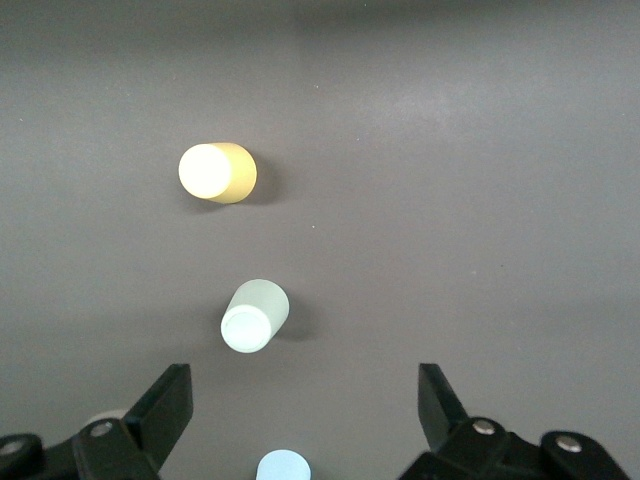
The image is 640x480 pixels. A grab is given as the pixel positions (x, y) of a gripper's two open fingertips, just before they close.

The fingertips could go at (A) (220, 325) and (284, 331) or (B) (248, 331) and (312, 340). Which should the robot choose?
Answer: A

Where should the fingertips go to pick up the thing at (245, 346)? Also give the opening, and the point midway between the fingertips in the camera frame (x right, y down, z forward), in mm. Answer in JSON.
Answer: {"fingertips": [[222, 300], [284, 333]], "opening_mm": 83, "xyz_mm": [-81, 88, 455]}

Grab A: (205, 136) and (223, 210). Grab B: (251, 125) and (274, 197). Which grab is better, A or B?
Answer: A

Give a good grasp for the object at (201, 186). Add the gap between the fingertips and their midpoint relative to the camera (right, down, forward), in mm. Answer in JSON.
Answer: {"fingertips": [[218, 136], [218, 208]], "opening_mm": 80, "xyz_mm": [-117, -77, 435]}

